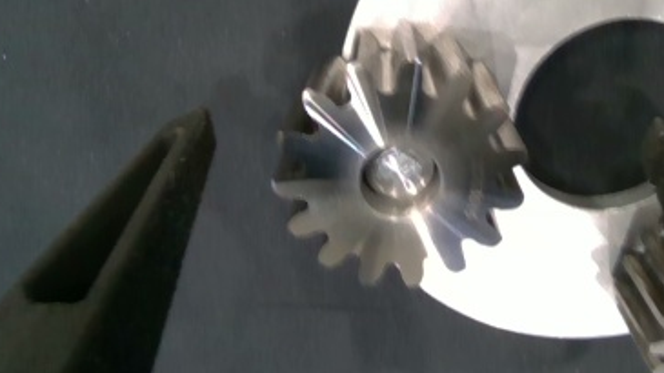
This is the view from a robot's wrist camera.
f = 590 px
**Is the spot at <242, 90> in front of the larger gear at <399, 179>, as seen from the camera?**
no

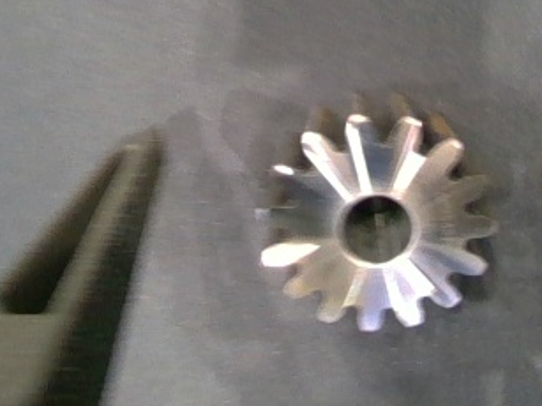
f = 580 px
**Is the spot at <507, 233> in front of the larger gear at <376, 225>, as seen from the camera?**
no

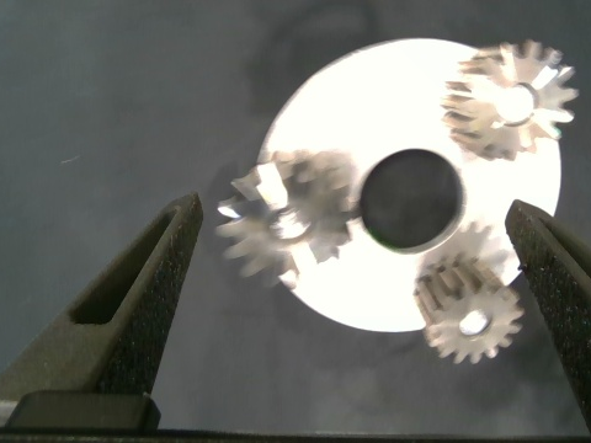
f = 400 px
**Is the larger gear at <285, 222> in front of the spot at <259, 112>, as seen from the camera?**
yes

